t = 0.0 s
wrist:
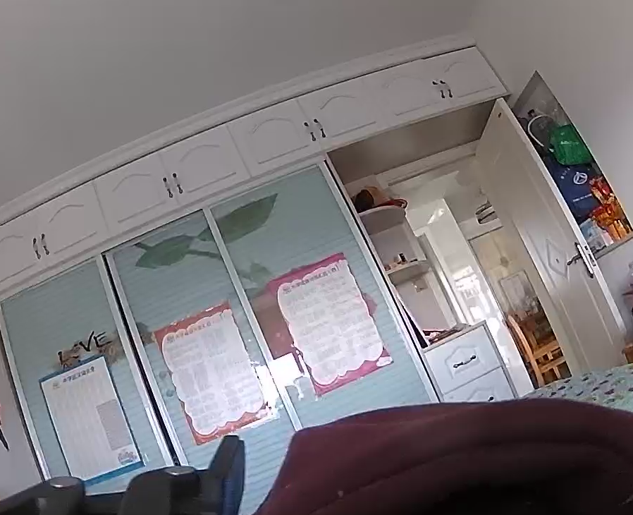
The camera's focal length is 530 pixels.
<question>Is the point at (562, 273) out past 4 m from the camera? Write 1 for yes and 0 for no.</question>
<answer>0</answer>
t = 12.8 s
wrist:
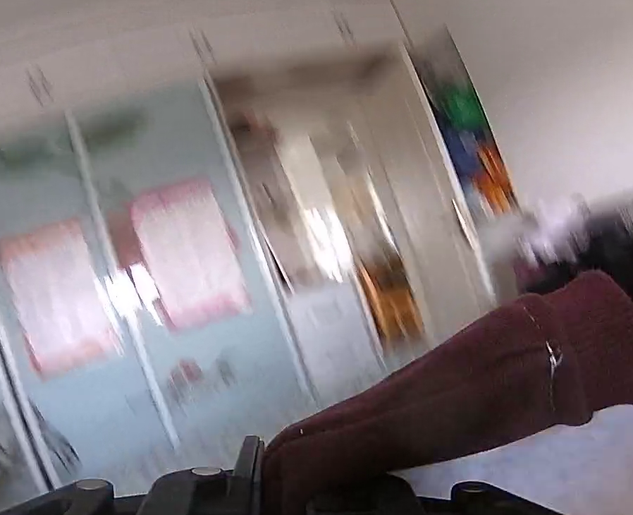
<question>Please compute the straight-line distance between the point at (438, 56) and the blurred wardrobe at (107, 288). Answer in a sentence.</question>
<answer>The Euclidean distance from the point at (438, 56) to the blurred wardrobe at (107, 288) measures 2.27 m.</answer>
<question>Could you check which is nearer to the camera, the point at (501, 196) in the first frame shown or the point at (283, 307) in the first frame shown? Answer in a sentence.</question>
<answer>For the point at (501, 196) in the first frame shown versus the point at (283, 307) in the first frame shown, closer to the camera is the point at (283, 307) in the first frame shown.</answer>
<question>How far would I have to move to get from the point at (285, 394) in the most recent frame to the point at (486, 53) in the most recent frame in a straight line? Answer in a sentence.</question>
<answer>Measured in 3D, the distance from the point at (285, 394) in the most recent frame to the point at (486, 53) in the most recent frame is 2.11 m.</answer>
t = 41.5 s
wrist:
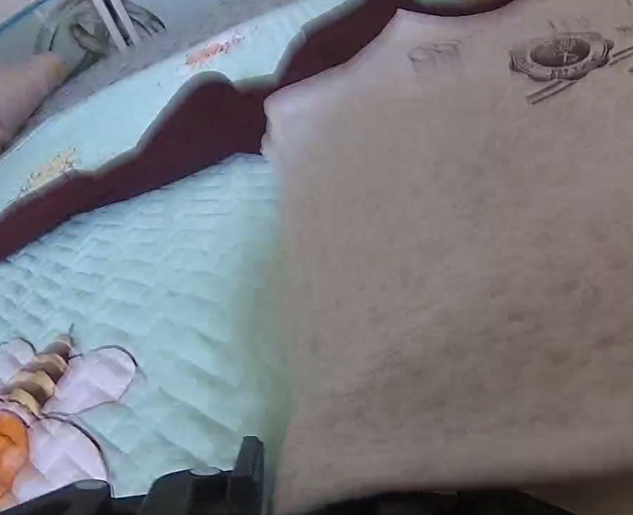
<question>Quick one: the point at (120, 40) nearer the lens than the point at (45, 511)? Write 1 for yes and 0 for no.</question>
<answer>0</answer>
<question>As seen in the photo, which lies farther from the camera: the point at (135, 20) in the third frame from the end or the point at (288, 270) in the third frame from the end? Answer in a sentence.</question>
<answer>Of the two, the point at (135, 20) in the third frame from the end and the point at (288, 270) in the third frame from the end, the farther is the point at (288, 270) in the third frame from the end.</answer>
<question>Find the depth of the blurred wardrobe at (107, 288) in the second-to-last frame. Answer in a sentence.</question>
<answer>The depth of the blurred wardrobe at (107, 288) in the second-to-last frame is 2.37 m.</answer>
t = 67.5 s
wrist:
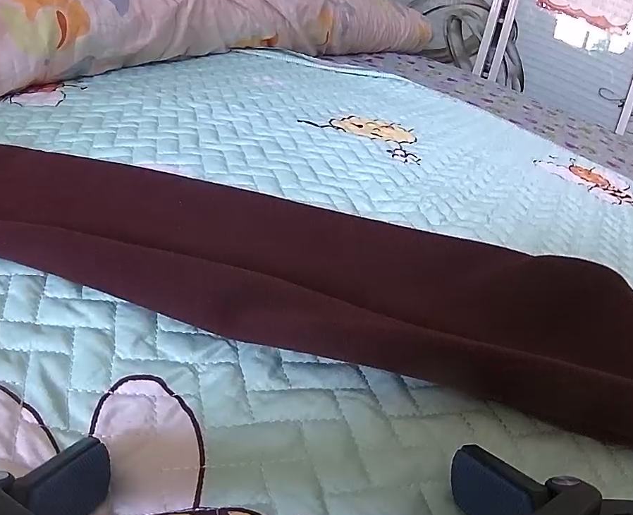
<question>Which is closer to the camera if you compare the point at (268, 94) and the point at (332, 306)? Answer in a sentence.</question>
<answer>Of the two, the point at (268, 94) and the point at (332, 306), the one nearest the camera is the point at (332, 306).</answer>
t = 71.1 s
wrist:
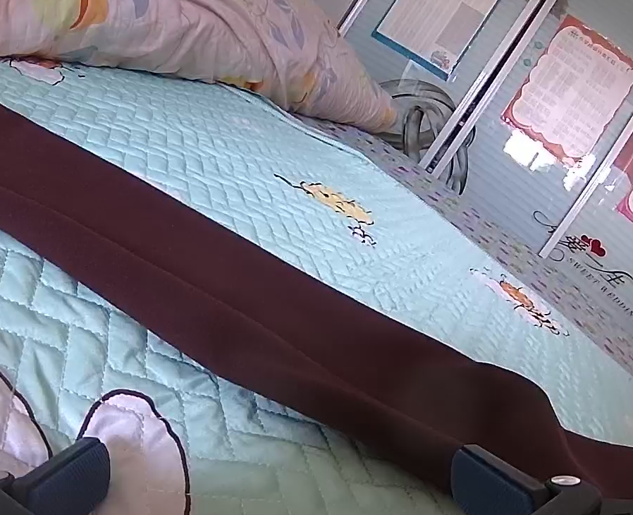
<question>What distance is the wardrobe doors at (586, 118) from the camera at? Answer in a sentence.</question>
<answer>The wardrobe doors at (586, 118) sit 2.10 m from the camera.</answer>
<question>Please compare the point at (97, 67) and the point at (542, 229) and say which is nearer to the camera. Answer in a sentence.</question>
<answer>Of the point at (97, 67) and the point at (542, 229), the shallower in depth is the point at (97, 67).</answer>
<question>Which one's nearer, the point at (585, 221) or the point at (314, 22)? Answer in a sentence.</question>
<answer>The point at (585, 221) and the point at (314, 22) differ in depth, and the closer of them is the point at (314, 22).</answer>
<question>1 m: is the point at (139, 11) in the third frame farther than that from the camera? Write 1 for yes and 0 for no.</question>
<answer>1</answer>
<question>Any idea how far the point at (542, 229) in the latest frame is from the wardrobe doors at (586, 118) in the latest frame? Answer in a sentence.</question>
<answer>From the point at (542, 229) in the latest frame to the wardrobe doors at (586, 118) in the latest frame it is 0.56 m.</answer>
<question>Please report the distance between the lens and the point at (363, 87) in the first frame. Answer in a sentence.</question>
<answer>The range from the camera to the point at (363, 87) in the first frame is 3.17 m.</answer>
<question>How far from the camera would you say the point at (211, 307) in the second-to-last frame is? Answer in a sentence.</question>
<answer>The camera sees the point at (211, 307) in the second-to-last frame at a depth of 0.18 m.</answer>
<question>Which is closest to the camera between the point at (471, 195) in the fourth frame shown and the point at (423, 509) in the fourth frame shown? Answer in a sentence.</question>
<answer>Between the point at (471, 195) in the fourth frame shown and the point at (423, 509) in the fourth frame shown, the one that comes first in depth is the point at (423, 509) in the fourth frame shown.</answer>
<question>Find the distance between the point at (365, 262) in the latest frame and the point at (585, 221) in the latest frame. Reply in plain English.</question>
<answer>Straight-line distance, the point at (365, 262) in the latest frame to the point at (585, 221) in the latest frame: 2.09 m.</answer>
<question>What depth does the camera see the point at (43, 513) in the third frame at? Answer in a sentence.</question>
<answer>The image puts the point at (43, 513) in the third frame at a depth of 0.08 m.</answer>
